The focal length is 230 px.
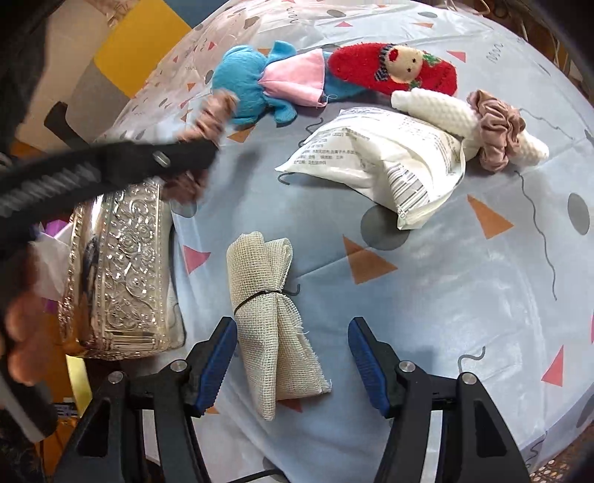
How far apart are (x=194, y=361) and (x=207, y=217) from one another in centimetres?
13.9

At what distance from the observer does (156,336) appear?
16.5 centimetres

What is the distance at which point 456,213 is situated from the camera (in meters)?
0.115

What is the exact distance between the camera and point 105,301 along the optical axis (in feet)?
0.419

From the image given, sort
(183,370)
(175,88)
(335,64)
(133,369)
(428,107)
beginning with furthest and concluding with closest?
(175,88), (133,369), (335,64), (428,107), (183,370)

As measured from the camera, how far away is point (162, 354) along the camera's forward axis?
17.8cm

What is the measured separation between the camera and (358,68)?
0.156 meters

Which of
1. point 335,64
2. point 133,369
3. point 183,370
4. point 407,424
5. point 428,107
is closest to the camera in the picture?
point 407,424

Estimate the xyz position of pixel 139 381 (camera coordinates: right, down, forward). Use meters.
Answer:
(-0.056, 0.045, 0.061)

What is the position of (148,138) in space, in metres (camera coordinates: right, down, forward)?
(-0.239, -0.202, 0.285)

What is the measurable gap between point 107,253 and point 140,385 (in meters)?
0.134

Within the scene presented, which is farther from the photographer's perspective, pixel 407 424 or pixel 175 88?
pixel 175 88

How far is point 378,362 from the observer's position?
7.5 centimetres

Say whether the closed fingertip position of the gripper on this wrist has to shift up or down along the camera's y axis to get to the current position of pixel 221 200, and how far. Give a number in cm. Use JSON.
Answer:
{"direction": "up", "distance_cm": 8.7}

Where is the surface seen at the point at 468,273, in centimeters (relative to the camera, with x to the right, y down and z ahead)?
(10.2, 0.8, 10.3)

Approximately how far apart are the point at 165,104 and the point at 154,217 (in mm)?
405

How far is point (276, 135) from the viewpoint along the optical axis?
0.610 feet

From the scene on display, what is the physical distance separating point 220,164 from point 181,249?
0.089 m

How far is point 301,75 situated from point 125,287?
0.263 m

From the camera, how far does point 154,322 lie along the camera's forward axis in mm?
168

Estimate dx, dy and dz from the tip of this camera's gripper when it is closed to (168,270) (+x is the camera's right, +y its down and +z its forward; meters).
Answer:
(-0.115, -0.026, 0.061)

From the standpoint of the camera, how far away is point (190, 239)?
19.0 centimetres

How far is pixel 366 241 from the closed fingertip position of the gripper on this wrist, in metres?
0.064

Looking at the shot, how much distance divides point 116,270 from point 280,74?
248mm

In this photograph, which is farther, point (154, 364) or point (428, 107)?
point (154, 364)

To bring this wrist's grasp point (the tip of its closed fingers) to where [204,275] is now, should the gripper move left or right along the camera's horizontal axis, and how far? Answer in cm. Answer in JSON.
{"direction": "left", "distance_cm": 7.1}
